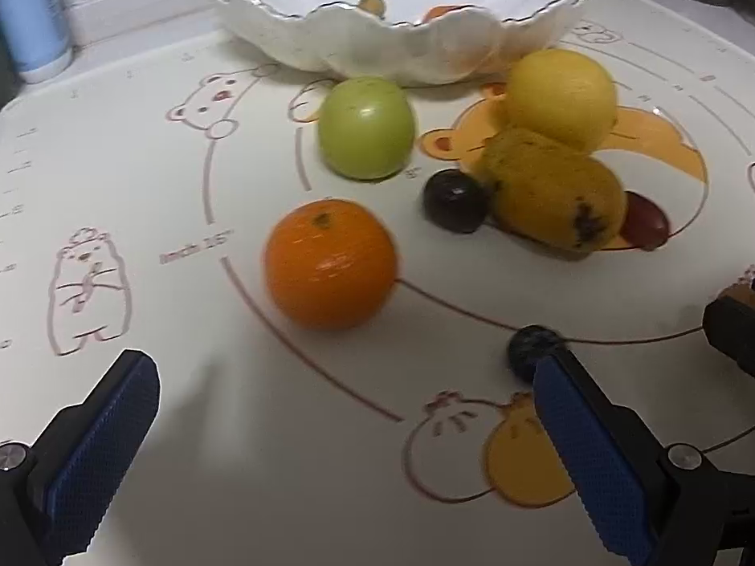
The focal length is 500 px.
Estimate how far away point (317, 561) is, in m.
0.116
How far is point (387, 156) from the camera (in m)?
0.223
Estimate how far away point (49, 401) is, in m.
0.155
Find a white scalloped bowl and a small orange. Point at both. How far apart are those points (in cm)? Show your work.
White scalloped bowl: pixel (291, 0), depth ~ 39.7 cm
Small orange: pixel (327, 257), depth ~ 15.7 cm
Offset in the image plane ~ 20.5 cm
Depth offset = 39.7 - 15.7 = 24.0 cm
Distance = sqrt(offset in the image plane**2 + depth offset**2) = sqrt(20.5**2 + 24.0**2) = 31.6 cm
